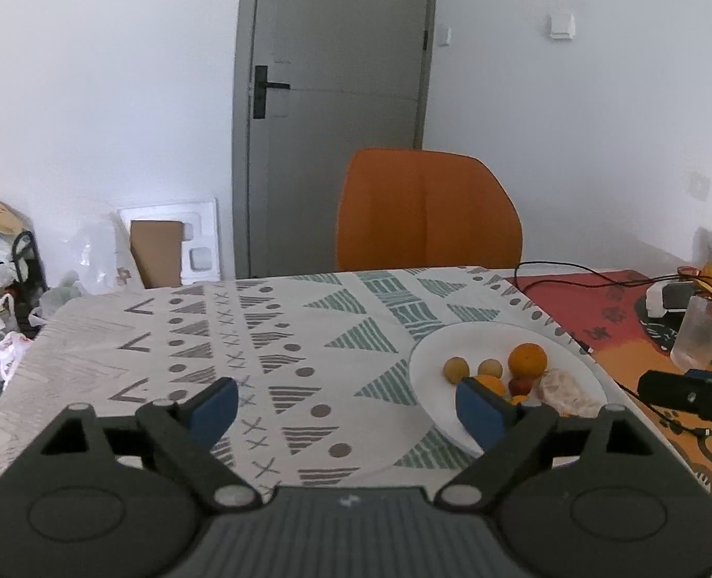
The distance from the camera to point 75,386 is 30.8 cm.
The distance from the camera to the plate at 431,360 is 37.3 cm.
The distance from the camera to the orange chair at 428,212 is 87.9 cm.
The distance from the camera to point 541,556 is 4.2 cm.
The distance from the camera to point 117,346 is 37.5 cm.
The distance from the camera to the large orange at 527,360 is 36.6 cm.
